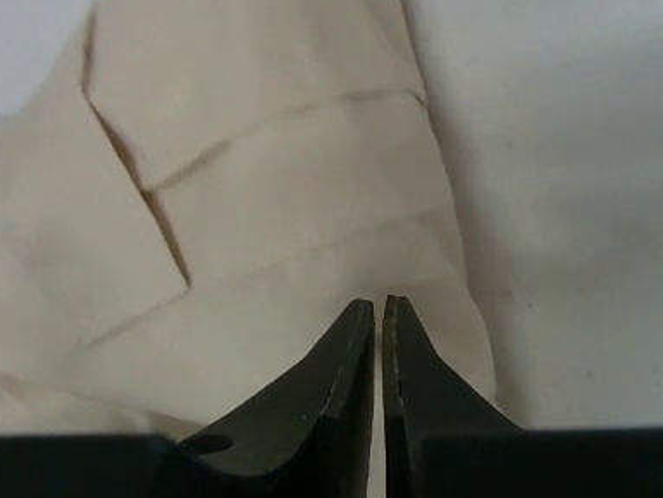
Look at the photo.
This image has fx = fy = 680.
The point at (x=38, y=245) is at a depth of 24.7 cm.
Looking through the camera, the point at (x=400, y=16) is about 17.5 cm away.
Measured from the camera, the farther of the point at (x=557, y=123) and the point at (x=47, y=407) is the point at (x=47, y=407).
